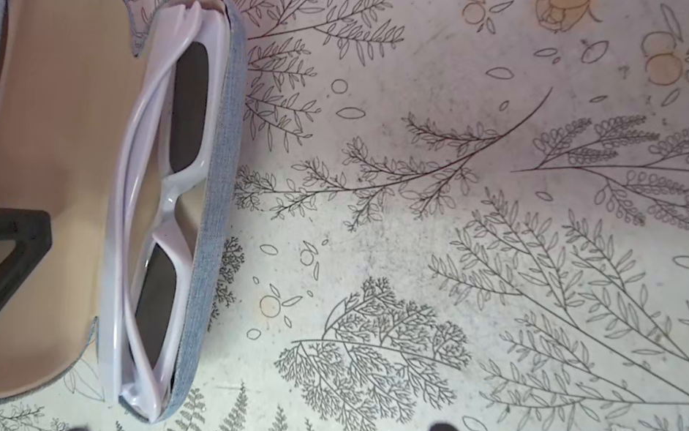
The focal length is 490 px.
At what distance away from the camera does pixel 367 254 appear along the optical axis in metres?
0.21

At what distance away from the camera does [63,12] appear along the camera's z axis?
0.579 feet

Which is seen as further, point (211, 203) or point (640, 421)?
point (640, 421)

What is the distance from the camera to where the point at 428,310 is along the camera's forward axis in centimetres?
21.1

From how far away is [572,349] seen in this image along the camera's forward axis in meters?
0.21

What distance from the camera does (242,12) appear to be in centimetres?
20.7

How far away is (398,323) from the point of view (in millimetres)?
212

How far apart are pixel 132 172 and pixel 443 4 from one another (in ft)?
0.46

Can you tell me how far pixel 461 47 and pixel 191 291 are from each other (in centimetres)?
14.0

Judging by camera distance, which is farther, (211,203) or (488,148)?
(488,148)

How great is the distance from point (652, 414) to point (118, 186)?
213 mm

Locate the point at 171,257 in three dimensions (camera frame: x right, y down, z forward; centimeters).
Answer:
(-6.4, 1.4, 17.4)

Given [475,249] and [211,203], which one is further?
[475,249]

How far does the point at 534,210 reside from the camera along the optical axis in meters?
0.21

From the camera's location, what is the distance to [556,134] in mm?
208

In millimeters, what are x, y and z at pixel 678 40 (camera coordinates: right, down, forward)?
(121, -62, 205)

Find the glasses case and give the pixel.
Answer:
[43, 174]

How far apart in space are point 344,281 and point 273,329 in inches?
1.43
